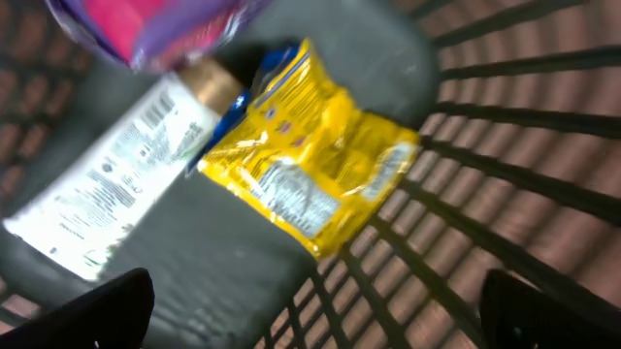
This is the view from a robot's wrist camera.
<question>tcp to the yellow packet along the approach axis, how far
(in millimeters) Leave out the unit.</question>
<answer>179</answer>
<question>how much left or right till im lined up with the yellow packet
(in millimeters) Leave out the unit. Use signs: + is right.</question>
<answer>2</answer>
